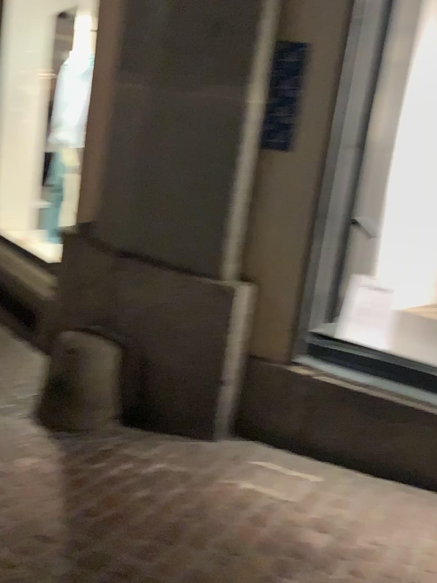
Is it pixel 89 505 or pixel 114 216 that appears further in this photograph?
pixel 114 216

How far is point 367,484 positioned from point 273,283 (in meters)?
0.92

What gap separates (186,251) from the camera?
3306 mm

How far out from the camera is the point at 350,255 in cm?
441

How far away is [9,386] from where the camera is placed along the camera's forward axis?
3683 millimetres

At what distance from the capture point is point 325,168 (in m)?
3.12

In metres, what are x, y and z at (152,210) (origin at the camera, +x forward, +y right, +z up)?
(3.27, -0.30, 0.36)

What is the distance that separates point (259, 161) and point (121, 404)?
1.26m

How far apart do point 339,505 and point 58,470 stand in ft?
3.56

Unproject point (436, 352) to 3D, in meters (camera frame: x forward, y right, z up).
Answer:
(3.33, 0.98, -0.27)

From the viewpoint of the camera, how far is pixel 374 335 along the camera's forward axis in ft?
11.5

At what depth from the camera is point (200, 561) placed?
94.3 inches

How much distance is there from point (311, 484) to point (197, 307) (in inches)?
36.4

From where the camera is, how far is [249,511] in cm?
270

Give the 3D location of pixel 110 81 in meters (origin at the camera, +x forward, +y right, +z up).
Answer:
(3.29, -0.49, 0.95)

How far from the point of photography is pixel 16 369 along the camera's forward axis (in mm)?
3929

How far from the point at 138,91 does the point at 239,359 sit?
4.19 feet

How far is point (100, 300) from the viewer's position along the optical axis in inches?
140

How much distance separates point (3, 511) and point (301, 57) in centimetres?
210
